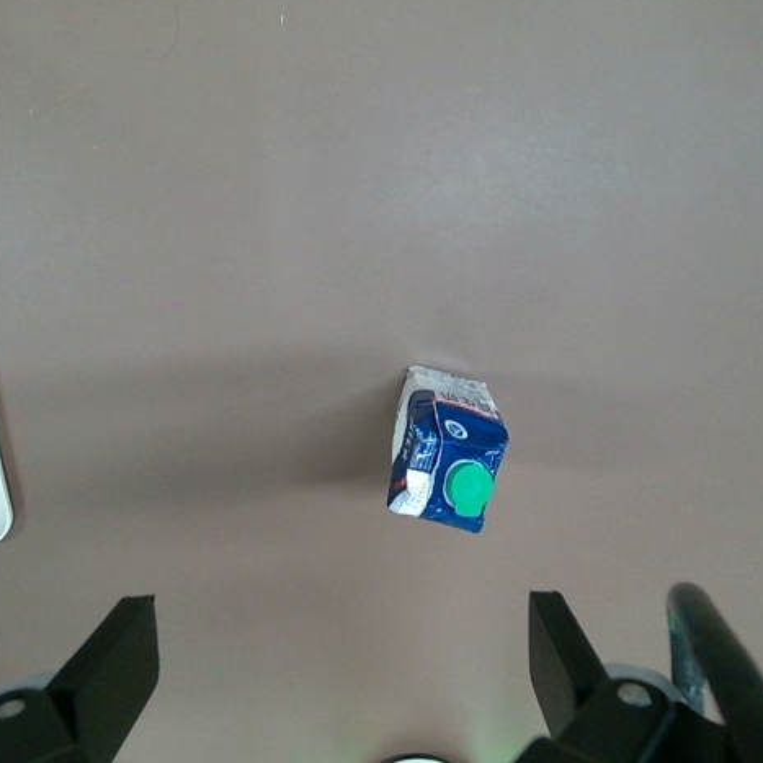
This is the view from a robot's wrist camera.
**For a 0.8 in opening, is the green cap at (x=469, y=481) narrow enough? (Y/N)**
N.

